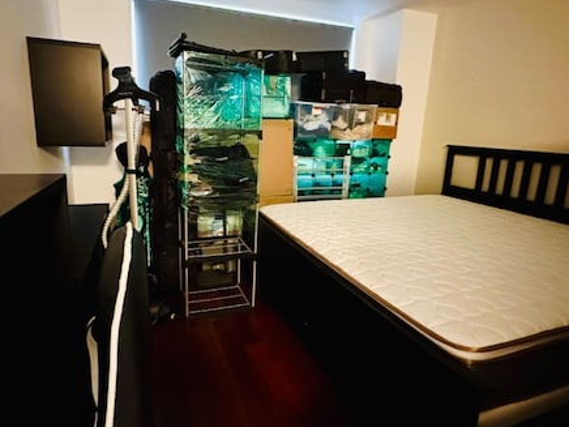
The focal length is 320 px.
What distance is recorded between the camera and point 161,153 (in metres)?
2.04

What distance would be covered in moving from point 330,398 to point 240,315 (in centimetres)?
79

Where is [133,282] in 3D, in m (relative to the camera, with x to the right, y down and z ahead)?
(-0.26, 0.11, 0.53)

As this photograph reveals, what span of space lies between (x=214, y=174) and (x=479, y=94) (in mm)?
2234

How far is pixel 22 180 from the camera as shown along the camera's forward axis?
0.62 meters

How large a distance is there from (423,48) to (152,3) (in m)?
2.39

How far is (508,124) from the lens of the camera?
2.51 m

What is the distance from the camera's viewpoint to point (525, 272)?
55.1 inches

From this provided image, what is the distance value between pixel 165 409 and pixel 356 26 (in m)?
3.45

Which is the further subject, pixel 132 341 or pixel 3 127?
pixel 3 127

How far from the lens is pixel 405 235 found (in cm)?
177

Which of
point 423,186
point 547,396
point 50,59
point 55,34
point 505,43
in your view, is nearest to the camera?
point 547,396

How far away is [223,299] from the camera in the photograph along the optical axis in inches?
90.4

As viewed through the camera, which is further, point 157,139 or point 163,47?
point 163,47

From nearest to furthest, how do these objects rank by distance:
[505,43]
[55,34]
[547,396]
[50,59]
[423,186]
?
[547,396], [50,59], [55,34], [505,43], [423,186]

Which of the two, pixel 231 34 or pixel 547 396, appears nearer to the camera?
pixel 547 396

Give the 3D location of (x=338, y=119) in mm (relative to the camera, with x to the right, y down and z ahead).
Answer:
(443, -809, 2758)

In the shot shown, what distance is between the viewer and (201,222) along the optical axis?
7.44 feet

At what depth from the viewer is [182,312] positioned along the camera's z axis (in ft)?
6.89

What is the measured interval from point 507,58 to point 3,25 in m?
3.10

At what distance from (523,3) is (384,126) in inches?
47.6

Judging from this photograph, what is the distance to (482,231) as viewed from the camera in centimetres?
192

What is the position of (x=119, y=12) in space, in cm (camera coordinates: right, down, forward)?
(-123, -149, 221)
